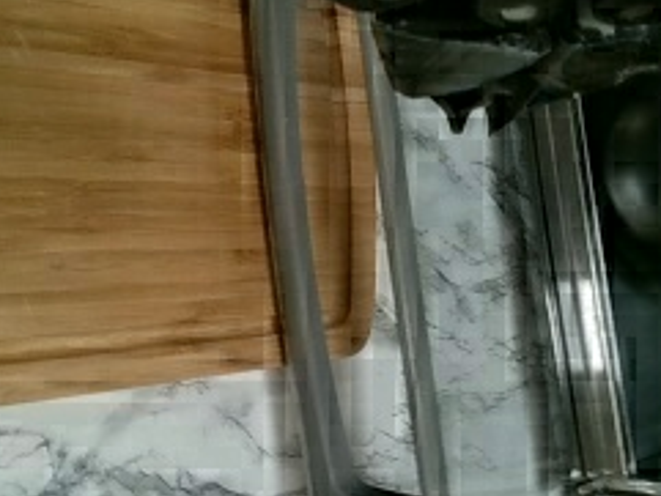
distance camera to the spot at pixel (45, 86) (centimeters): 34
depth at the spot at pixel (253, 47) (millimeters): 386
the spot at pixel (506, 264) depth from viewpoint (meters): 0.50
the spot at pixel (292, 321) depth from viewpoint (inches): 15
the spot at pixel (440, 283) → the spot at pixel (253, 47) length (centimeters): 17
